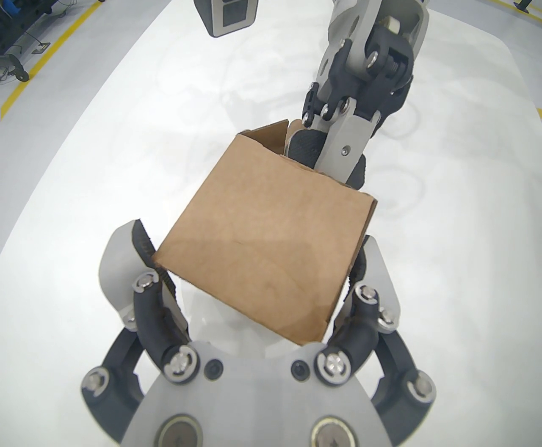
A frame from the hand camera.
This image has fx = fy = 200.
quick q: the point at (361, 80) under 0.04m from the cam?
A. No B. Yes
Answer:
A.
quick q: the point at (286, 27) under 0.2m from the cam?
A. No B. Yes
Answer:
A.
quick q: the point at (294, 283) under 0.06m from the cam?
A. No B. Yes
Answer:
A.
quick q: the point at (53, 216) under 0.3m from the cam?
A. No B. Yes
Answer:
B.
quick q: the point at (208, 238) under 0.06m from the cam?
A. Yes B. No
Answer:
B.
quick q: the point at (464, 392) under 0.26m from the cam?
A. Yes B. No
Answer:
A.
